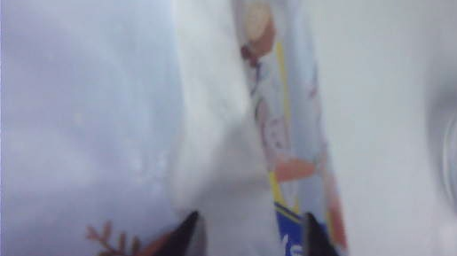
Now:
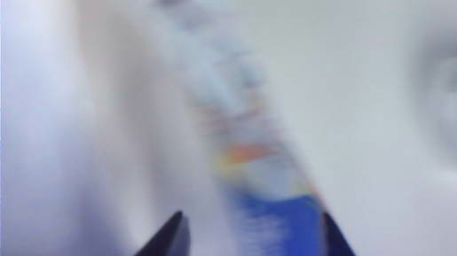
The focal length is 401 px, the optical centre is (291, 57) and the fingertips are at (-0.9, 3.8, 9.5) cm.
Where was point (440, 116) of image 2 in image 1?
[449, 167]
